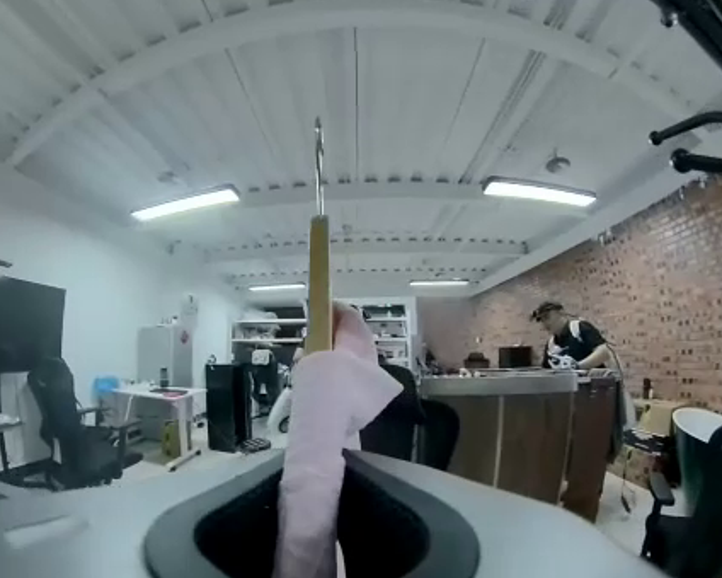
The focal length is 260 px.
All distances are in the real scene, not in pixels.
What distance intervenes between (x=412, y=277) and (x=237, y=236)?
328.0 cm

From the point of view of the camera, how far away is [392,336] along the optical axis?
16.135 feet

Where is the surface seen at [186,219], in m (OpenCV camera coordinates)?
(-2.278, -1.017, 2.962)

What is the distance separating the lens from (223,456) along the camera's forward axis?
2.25 m

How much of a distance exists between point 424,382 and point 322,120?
1.98m

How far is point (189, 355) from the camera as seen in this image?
9.873 ft

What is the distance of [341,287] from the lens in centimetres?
503.9

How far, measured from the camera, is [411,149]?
7.343ft

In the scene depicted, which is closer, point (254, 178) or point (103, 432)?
point (103, 432)

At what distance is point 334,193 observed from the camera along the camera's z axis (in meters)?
2.65

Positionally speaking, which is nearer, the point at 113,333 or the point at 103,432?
the point at 103,432

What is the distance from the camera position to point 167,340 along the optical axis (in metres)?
2.67

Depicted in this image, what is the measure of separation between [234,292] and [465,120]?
4565 mm

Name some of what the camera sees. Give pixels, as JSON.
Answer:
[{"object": "cloth", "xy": [305, 548]}]

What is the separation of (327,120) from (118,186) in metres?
2.30

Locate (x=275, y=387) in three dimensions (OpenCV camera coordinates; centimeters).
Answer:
(-136.3, 157.0, 373.4)

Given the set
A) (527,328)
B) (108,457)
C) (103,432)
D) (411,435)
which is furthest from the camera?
(527,328)

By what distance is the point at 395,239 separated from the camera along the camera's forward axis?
4146 millimetres
